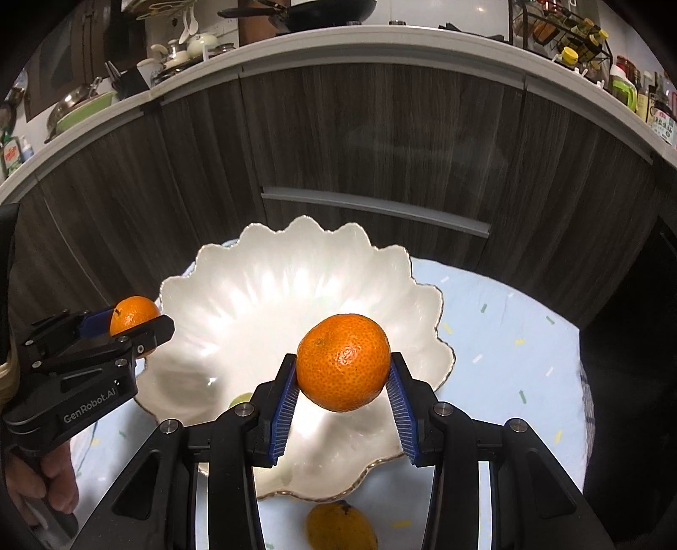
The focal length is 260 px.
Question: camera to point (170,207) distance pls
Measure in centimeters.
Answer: Point (170,207) is at a depth of 73.1cm.

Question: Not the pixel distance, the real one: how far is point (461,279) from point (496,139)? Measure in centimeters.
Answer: The vector from point (461,279) to point (496,139) has a length of 29.6cm.

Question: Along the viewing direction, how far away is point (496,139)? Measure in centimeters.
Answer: Measured from the camera, point (496,139) is 35.6cm away.

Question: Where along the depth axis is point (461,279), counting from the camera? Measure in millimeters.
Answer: Seen from the camera, point (461,279) lies at a depth of 312mm.

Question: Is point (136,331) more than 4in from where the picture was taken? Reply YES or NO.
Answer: YES.

